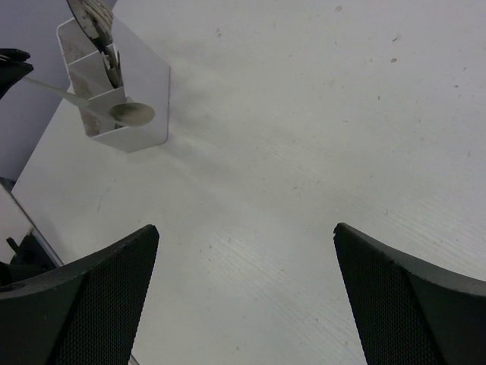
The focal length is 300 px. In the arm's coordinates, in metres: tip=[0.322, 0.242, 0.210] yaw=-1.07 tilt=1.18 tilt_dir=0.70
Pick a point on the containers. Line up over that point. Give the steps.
Containers: at (144, 84)
Where the gripper would land: (329, 246)
Gap right in the image ≈ -0.230 m
Gap up in the image ≈ 0.230 m
Image right, in the arm's axes = (cos(yaw), sin(yaw)) = (cos(-1.07), sin(-1.07)) = (0.480, -0.877)
Image up, in the arm's axes = (-sin(yaw), cos(yaw)) = (0.877, 0.480)
Move = gap right × image right + gap up × image up = -0.230 × (0.480, -0.877) + 0.230 × (0.877, 0.480) = (0.091, 0.312) m
Target = tip + move = (0.322, 0.242) + (0.091, 0.312) = (0.413, 0.554) m
Length of the move = √(0.091² + 0.312²) = 0.325 m
Already lined up (within 0.02 m)? 0.325 ≥ 0.02, so no
